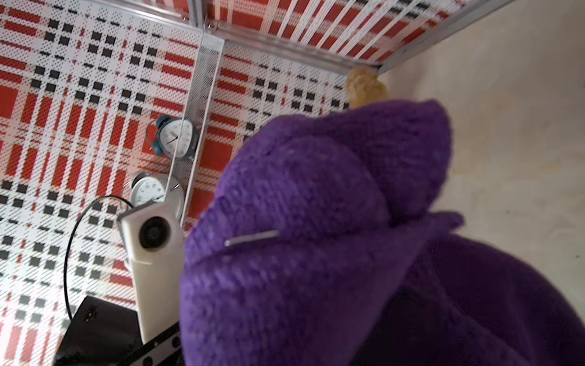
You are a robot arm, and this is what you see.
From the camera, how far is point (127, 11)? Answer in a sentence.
Point (127, 11) has a depth from the camera of 69.2 cm.
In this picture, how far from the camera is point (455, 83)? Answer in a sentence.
From the look of it, point (455, 83) is 54.1 cm from the camera.
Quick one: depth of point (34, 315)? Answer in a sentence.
The camera sees point (34, 315) at a depth of 70.1 cm.
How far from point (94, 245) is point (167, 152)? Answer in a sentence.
A string stretched from point (167, 152) to point (94, 245) would measure 29.2 cm.
